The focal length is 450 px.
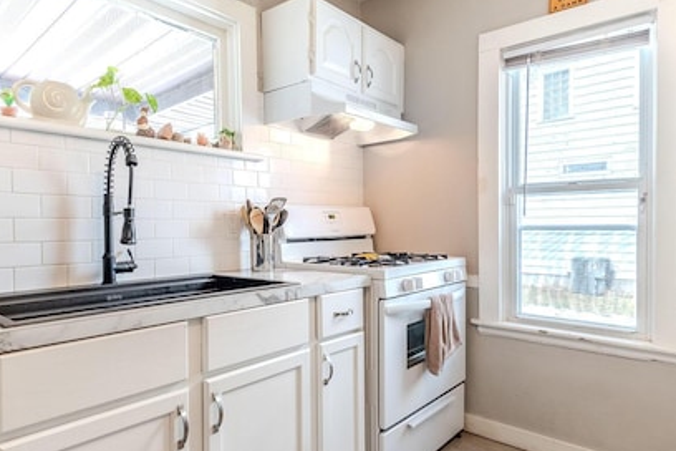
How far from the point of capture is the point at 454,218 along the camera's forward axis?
2514mm

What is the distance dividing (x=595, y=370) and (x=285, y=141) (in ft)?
6.12

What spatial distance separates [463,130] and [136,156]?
1658mm

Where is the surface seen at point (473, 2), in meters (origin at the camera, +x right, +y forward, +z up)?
(0.70, 2.50, 1.16)

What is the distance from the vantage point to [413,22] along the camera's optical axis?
273 cm

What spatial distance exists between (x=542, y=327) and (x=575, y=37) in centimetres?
136

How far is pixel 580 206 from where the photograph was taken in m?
2.17

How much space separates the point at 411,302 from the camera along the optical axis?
6.45 ft

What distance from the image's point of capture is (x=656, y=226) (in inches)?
77.0

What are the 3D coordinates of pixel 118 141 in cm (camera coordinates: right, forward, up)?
(-78, 158, 29)

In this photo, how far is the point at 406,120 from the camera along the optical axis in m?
2.74

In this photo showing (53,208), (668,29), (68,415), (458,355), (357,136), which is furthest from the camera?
(357,136)

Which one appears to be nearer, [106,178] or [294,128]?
[106,178]

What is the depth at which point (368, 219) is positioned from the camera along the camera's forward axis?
277 cm

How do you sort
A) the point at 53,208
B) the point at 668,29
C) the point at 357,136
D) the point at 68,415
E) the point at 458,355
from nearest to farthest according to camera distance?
the point at 68,415 → the point at 53,208 → the point at 668,29 → the point at 458,355 → the point at 357,136

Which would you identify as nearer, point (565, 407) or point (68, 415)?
point (68, 415)

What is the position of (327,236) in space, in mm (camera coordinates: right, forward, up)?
(-66, 2459, -67)

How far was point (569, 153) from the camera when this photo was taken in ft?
7.24

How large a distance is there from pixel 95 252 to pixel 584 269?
2.12m

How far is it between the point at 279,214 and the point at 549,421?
167 centimetres

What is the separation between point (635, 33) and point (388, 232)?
1.48m

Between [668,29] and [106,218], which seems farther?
[668,29]

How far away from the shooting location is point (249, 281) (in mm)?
1721
